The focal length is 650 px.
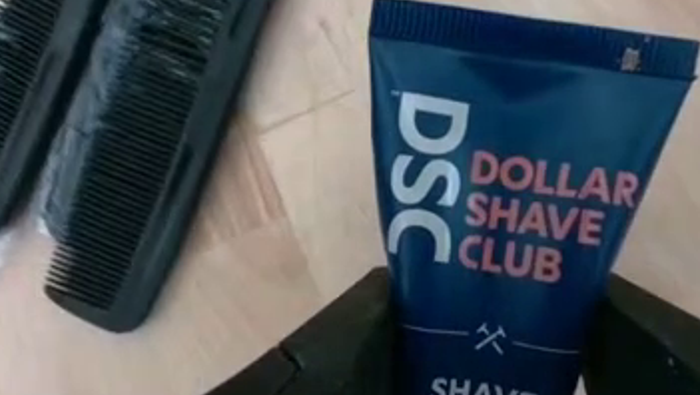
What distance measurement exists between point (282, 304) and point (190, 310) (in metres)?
0.032

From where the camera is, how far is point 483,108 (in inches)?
3.19

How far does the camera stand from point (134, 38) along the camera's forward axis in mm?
188

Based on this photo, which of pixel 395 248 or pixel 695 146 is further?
pixel 695 146

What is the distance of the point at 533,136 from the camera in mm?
80

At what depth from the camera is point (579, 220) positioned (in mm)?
81

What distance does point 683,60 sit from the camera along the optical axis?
7.7 centimetres

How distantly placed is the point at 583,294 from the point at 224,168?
0.133m

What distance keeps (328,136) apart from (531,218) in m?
0.107

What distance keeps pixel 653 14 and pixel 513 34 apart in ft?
0.304

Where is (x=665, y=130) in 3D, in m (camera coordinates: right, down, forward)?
(0.042, -0.009, 0.080)

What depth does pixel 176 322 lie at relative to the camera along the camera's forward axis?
0.206 metres

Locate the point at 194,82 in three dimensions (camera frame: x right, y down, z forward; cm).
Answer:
(-4.4, -3.3, 18.5)

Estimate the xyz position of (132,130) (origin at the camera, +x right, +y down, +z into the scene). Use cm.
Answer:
(-6.3, -2.0, 19.3)

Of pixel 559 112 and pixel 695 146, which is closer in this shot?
pixel 559 112

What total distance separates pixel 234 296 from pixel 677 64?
15.1cm

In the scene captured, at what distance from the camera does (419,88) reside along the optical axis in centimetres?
8.3

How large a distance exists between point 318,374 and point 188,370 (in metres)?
0.152

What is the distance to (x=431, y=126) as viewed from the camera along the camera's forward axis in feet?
0.273

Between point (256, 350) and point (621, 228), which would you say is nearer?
point (621, 228)

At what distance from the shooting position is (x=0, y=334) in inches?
9.14
